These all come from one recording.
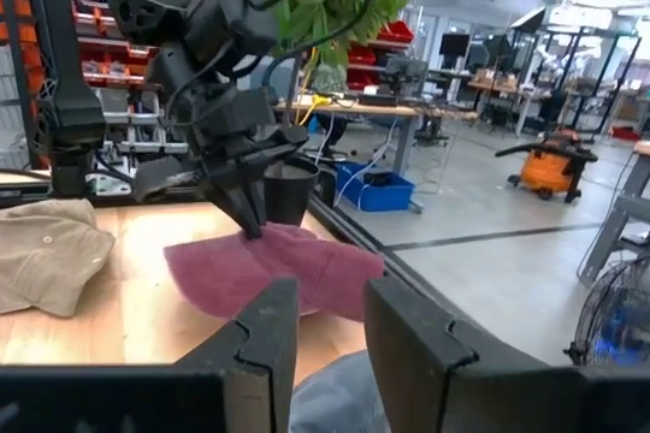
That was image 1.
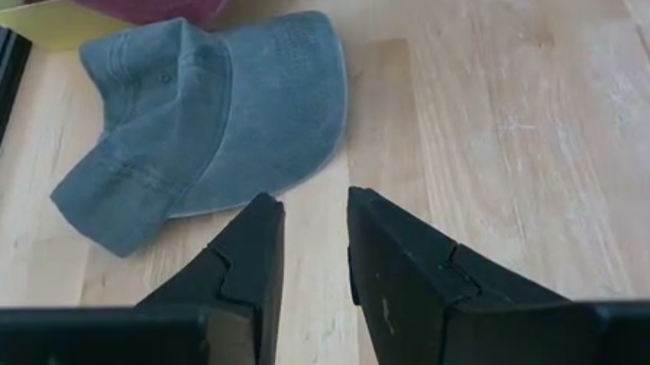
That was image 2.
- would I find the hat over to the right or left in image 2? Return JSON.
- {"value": "left"}
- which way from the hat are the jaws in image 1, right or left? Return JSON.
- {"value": "right"}
